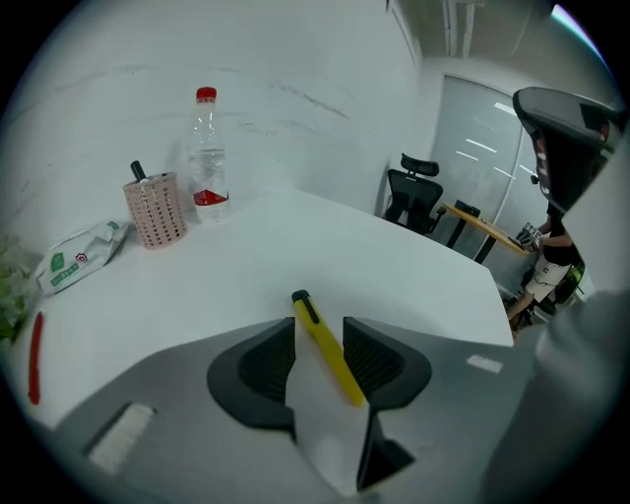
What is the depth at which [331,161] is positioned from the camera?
1.827 ft

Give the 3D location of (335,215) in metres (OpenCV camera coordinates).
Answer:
(0.045, -0.082, 0.335)

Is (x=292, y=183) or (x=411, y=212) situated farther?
(x=411, y=212)

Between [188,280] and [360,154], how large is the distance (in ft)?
2.88

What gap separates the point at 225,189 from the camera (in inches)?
8.86

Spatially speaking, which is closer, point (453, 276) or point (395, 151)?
point (453, 276)

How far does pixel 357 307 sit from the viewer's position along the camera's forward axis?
0.15 m

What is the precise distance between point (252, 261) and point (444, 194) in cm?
222.9

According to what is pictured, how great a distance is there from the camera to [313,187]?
550 mm

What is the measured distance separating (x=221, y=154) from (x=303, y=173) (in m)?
0.32

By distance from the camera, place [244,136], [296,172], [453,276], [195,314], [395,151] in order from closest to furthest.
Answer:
[195,314] → [453,276] → [244,136] → [296,172] → [395,151]

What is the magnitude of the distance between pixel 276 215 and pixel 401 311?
0.27 metres

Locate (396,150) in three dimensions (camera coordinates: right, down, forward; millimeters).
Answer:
(734, -918, 1107)

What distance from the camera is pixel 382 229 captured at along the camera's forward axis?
305 millimetres

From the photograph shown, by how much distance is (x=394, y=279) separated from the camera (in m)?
0.19

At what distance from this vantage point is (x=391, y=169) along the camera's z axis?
3.700 feet

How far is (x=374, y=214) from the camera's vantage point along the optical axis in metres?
1.36

